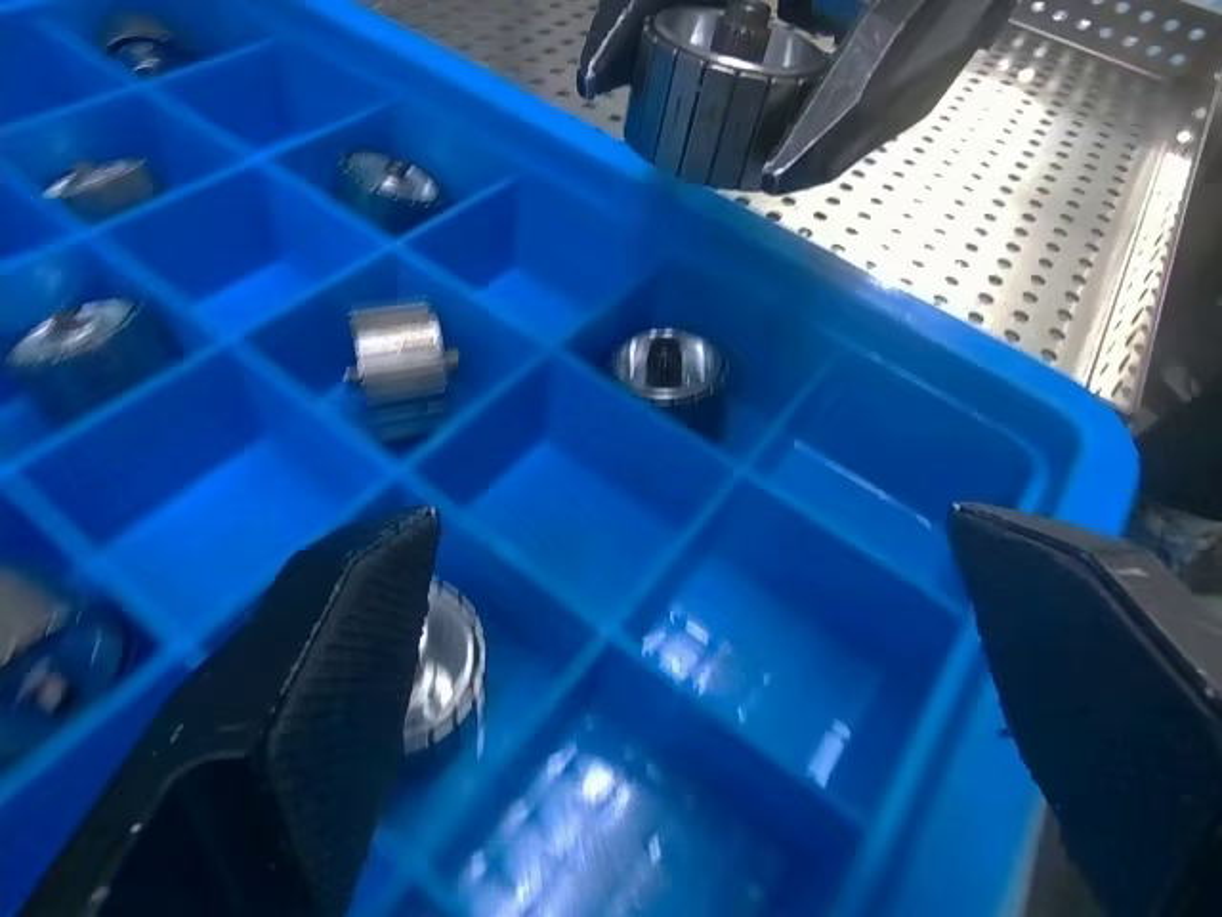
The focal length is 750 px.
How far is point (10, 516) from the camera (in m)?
0.152
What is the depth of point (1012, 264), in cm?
34.5
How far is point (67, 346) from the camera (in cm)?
18.2
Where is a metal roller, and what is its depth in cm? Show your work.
Location: (722, 77)
Endpoints: (641, 46), (786, 127)
Span in the image = √((786 - 641)² + (127 - 46)²) = 166 px
Real span ≈ 3.1 cm
Depth = focal length × real span / span in the image = 750 × 3.1 / 166 = 14.0 cm
